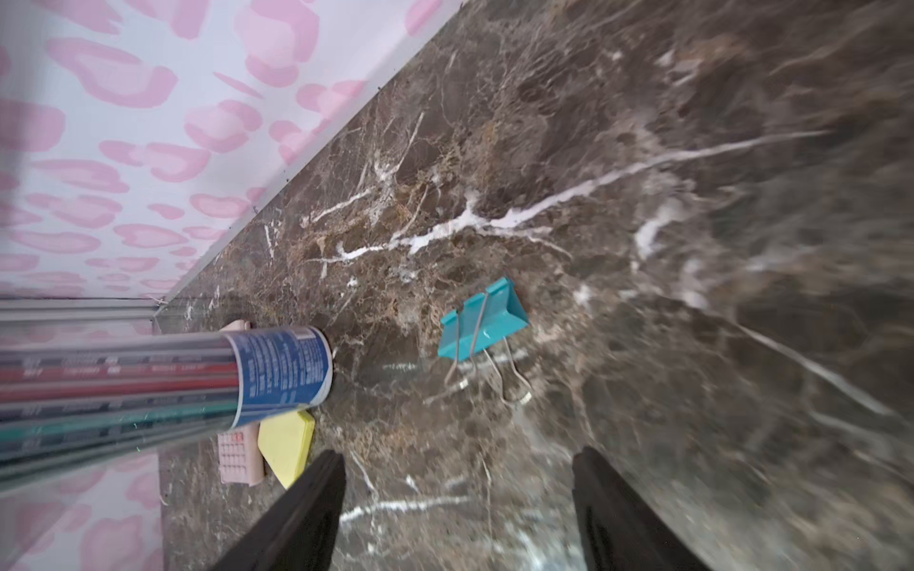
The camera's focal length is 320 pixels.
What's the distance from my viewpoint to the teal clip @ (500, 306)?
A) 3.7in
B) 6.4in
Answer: B) 6.4in
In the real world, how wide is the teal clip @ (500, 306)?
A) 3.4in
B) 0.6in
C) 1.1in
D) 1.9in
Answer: C) 1.1in
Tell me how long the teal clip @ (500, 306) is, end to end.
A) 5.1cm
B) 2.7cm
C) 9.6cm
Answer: A) 5.1cm
